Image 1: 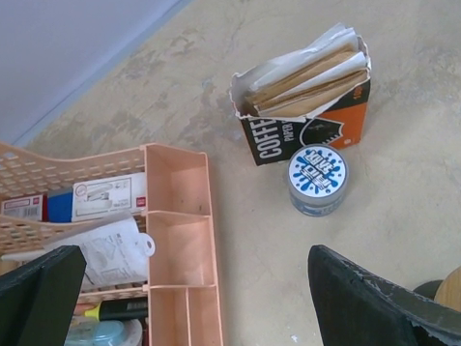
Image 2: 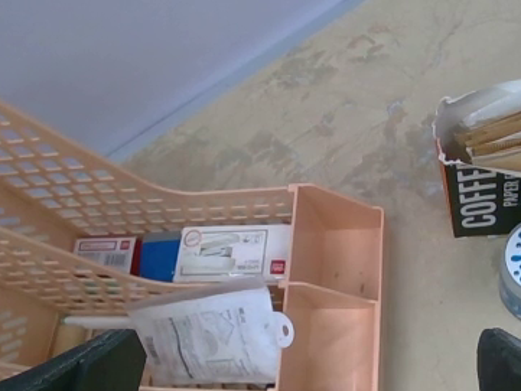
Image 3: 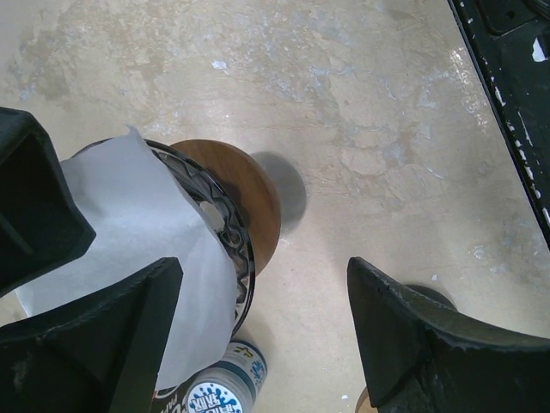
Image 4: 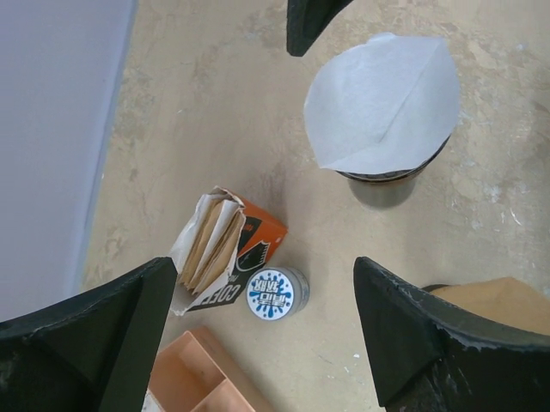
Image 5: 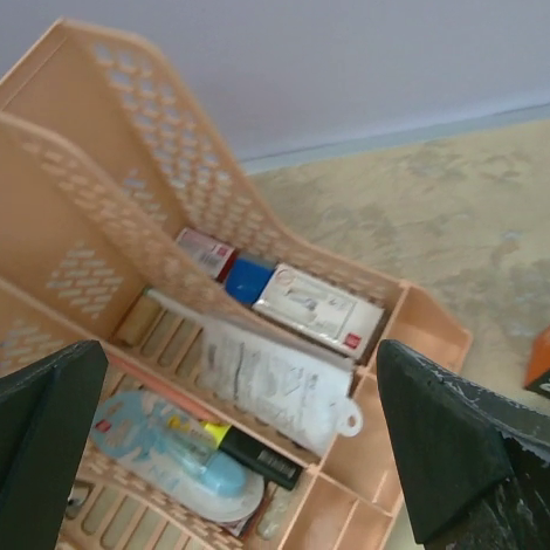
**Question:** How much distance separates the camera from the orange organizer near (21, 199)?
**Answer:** Approximately 12.7 inches

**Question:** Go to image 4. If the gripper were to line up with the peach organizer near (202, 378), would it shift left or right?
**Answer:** Left

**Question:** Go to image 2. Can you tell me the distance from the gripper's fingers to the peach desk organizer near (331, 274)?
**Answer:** Approximately 14.0 inches

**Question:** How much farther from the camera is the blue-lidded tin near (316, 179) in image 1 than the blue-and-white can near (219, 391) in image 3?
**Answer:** 3.3 inches

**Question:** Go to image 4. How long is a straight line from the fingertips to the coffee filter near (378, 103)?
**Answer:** Approximately 6.1 inches

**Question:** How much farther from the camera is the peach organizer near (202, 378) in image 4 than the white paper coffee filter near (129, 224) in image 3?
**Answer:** 13.8 inches

